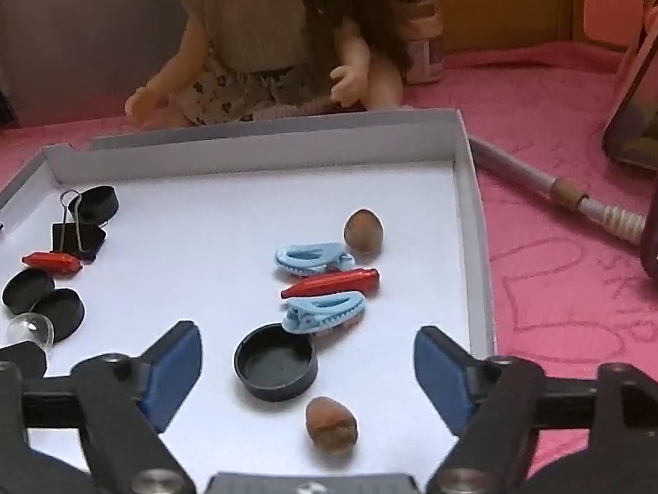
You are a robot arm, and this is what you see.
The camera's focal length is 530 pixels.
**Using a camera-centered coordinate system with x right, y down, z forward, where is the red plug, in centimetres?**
(0.9, 3.5, 23.6)

